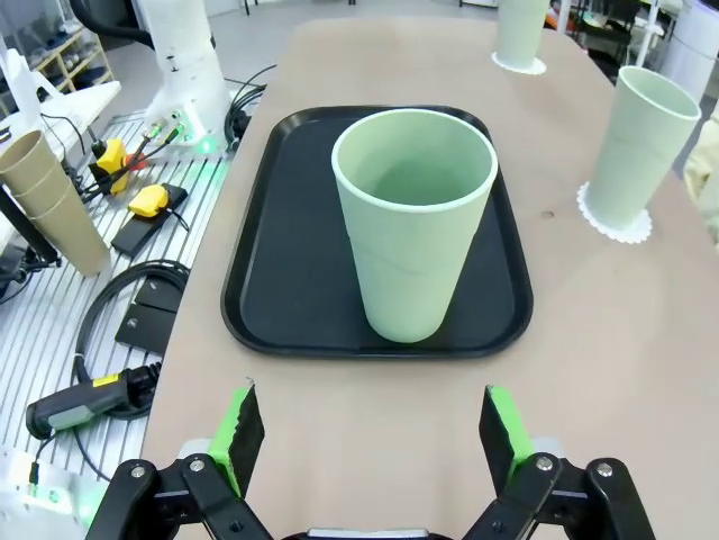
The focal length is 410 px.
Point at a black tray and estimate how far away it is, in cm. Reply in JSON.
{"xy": [290, 295], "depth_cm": 34.3}
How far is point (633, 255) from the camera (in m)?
0.350
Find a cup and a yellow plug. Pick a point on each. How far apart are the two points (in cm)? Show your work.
Cup: at (416, 171), depth ≈ 25.2 cm
Yellow plug: at (153, 197), depth ≈ 60.2 cm
Gap in the image plane ≈ 38.6 cm
Depth gap = 60.2 - 25.2 = 35.0 cm
Total distance = sqrt(gap in the image plane^2 + depth gap^2) = sqrt(38.6^2 + 35.0^2) = 52.1 cm
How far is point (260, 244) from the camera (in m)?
0.379
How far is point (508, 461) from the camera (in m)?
0.103
